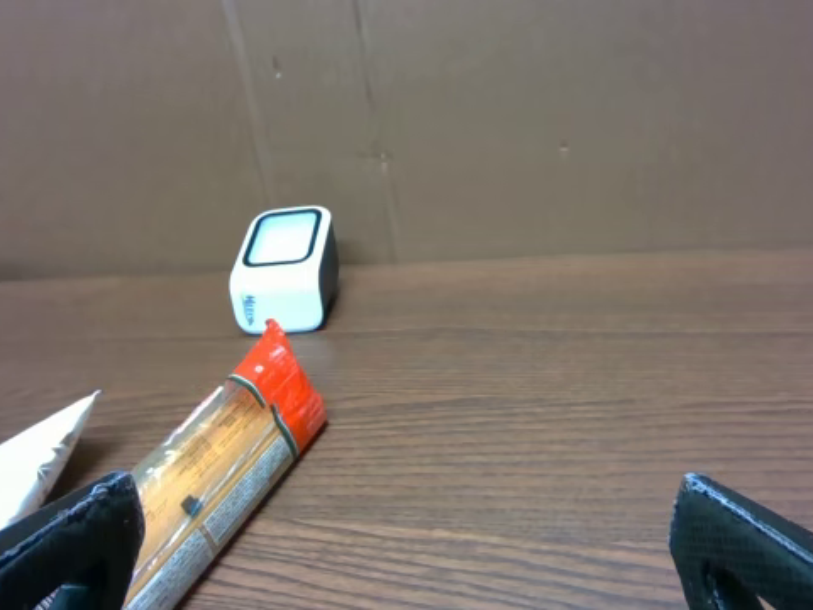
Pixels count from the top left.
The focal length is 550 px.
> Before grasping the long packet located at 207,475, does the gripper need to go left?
Yes
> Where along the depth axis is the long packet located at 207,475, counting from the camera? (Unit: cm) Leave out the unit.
30
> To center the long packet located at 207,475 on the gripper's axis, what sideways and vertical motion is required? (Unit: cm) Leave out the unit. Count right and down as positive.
[-11, 14]
